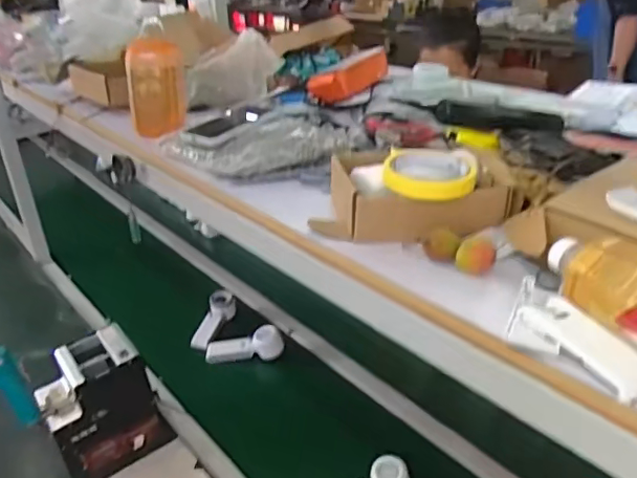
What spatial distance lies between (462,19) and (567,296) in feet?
4.189

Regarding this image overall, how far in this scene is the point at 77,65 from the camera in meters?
1.058

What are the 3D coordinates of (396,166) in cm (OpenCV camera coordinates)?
(8.1, -7.6, 61.9)

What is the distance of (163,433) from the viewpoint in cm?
108.4

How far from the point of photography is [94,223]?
5.583 ft

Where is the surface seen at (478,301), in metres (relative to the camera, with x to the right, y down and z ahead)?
(0.152, 0.059, 0.571)

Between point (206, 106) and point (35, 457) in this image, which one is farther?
point (206, 106)

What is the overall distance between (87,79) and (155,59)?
0.863ft

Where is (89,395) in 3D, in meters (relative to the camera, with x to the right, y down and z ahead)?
(-0.382, 0.262, 0.954)

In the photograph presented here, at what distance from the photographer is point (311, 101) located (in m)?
1.051

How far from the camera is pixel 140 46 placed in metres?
0.864

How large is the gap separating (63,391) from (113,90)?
542mm

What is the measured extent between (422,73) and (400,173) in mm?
516

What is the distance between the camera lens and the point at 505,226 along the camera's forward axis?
590 millimetres

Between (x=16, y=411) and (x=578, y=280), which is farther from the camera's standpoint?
(x=16, y=411)

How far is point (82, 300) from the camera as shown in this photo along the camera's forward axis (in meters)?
1.504

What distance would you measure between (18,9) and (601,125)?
2.155m

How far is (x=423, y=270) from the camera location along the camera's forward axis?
1.941ft

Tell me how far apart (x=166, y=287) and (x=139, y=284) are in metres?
0.075

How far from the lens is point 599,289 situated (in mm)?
454

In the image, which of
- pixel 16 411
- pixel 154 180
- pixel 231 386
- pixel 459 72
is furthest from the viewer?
pixel 459 72

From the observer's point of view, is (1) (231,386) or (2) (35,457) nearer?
(2) (35,457)

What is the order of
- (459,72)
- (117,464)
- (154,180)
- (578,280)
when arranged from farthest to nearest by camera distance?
1. (459,72)
2. (117,464)
3. (154,180)
4. (578,280)
